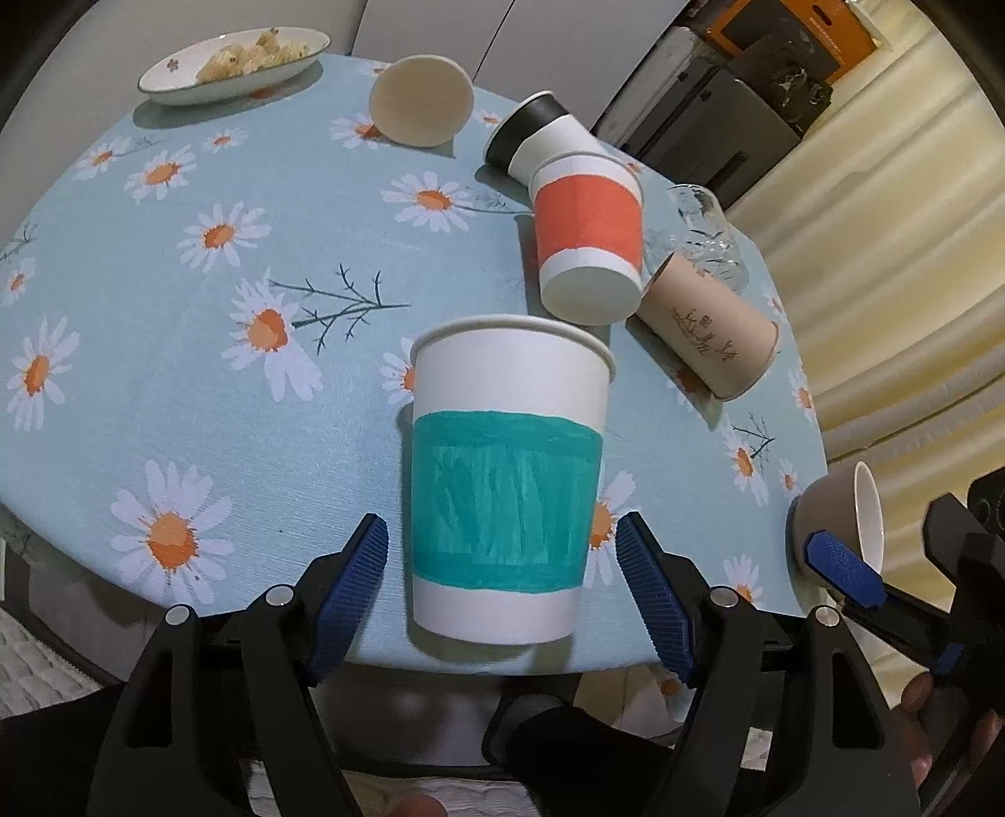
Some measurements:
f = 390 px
A curtain is raised over the photo from its bottom edge. Which of the teal-banded cup located at (510, 393) or the orange-banded paper cup located at (588, 200) gets covered first?
[A] the orange-banded paper cup
[B] the teal-banded cup
B

Of the teal-banded cup located at (510, 393) and the orange-banded paper cup located at (588, 200), is the orange-banded paper cup located at (588, 200) the one that isn't nearer the camera?
[A] no
[B] yes
B

If a fog effect that thickens with distance were added to this image, which of the teal-banded cup located at (510, 393) or the orange-banded paper cup located at (588, 200) would look more washed out?
[A] the teal-banded cup
[B] the orange-banded paper cup
B

Suppose the image is a map with north at the top. Is the orange-banded paper cup located at (588, 200) north of the teal-banded cup located at (510, 393)?
[A] no
[B] yes
B

